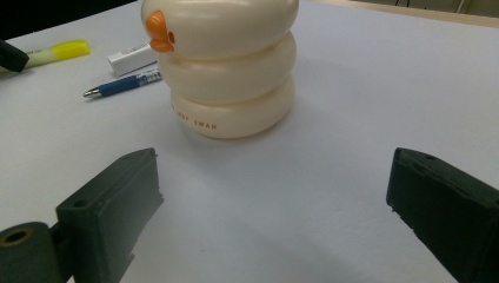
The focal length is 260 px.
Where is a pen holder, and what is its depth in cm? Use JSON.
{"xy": [223, 41], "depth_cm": 13.9}
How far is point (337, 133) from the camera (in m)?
0.192
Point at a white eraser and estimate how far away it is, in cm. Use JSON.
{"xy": [134, 58], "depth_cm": 28.6}
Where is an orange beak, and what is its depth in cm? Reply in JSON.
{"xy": [164, 38], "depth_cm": 14.1}
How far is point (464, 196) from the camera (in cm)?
6.4
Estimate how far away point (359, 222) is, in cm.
14.0
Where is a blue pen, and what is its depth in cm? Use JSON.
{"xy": [135, 80], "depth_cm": 26.3}
